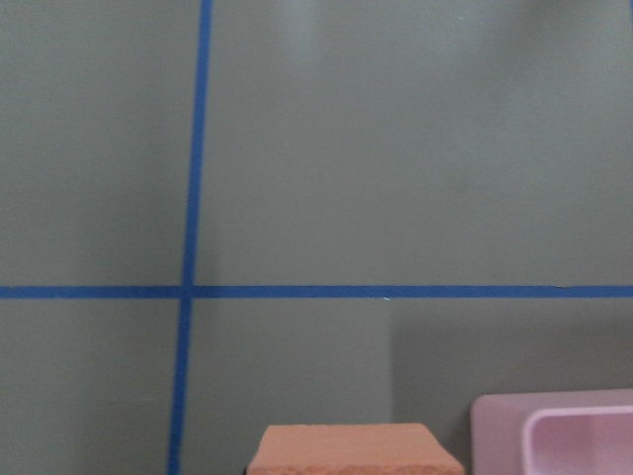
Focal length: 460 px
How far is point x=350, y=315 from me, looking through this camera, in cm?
37.0 cm

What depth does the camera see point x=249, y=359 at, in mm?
360 mm

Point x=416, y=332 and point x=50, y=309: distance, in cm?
28.9 cm

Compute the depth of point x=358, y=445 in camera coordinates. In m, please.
0.154 m

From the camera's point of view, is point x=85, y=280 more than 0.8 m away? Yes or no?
no

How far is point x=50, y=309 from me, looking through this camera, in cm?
35.7 cm

